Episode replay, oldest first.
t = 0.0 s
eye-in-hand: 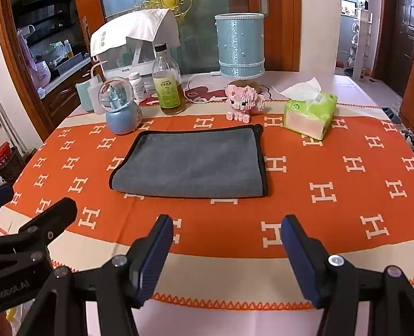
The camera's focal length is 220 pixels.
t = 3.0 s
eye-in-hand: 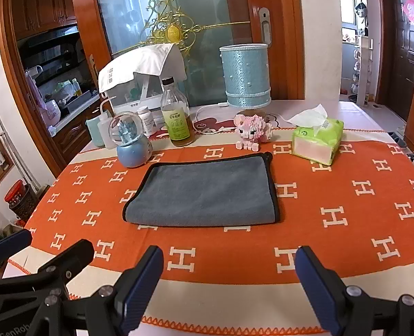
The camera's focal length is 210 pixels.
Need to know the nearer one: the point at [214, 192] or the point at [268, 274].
the point at [268, 274]
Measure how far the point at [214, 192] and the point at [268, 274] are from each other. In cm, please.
~19.2 centimetres
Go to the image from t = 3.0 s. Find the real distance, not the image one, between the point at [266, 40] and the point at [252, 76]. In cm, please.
~29.8 centimetres
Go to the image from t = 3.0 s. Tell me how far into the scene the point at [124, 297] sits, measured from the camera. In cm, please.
~7.2 centimetres
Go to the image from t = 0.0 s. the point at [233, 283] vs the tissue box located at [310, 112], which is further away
the tissue box located at [310, 112]
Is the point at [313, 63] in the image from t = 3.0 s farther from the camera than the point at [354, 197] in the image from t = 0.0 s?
yes
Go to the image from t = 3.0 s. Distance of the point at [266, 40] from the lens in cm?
~66.4 centimetres
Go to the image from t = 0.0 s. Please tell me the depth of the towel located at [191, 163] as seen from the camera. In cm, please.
~42.0 centimetres
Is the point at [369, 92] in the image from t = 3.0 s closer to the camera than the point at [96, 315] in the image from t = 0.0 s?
no
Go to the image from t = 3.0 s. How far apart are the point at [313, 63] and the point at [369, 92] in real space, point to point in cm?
~270.5 centimetres
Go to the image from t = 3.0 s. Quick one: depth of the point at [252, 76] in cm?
~51.6 centimetres
